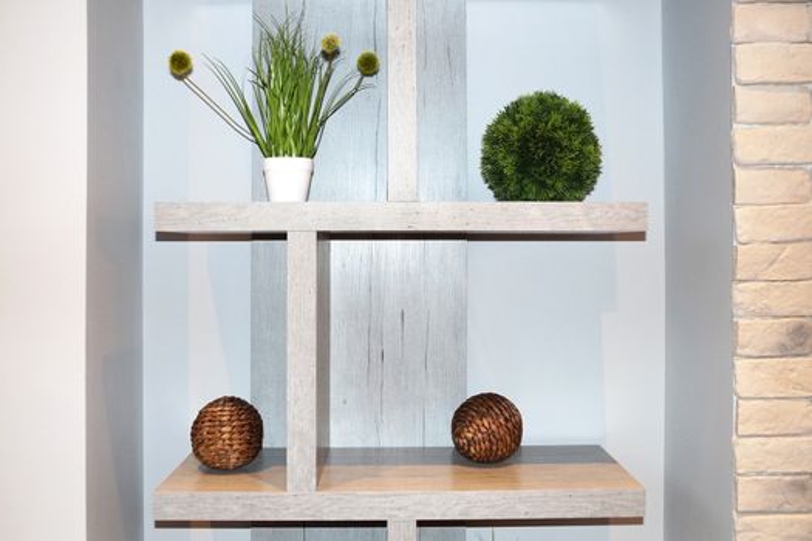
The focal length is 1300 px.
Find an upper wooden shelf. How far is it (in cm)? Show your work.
Position in the image: (401, 217)
Endpoints: (155, 217), (642, 217)
Span in the image = 642 - 155 = 487 px
Real span: about 85.9 cm
Distance from the camera = focal length * real span / span in the image = 1300 * 85.9 / 487 = 229.3 cm
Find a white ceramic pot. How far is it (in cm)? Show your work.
Position in the image: (288, 178)
Endpoints: (265, 180), (311, 176)
Span in the image = sqrt((311 - 265)^2 + (180 - 176)^2) = 46 px
Real span: about 8.4 cm
Distance from the camera = focal length * real span / span in the image = 1300 * 8.4 / 46 = 237.4 cm
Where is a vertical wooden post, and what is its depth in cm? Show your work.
Position in the image: (307, 356)
Endpoints: (303, 489), (310, 232)
Span in the image = sqrt((310 - 303)^2 + (489 - 232)^2) = 257 px
Real span: about 45.1 cm
Distance from the camera = focal length * real span / span in the image = 1300 * 45.1 / 257 = 228.1 cm
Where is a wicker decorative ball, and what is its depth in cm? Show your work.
Position in the image: (228, 433)
Endpoints: (203, 462), (251, 405)
Span in the image = sqrt((251 - 203)^2 + (462 - 405)^2) = 75 px
Real span: about 13.7 cm
Distance from the camera = focal length * real span / span in the image = 1300 * 13.7 / 75 = 237.5 cm
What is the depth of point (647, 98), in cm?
266.8
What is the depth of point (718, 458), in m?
2.357
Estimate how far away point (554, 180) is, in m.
2.353
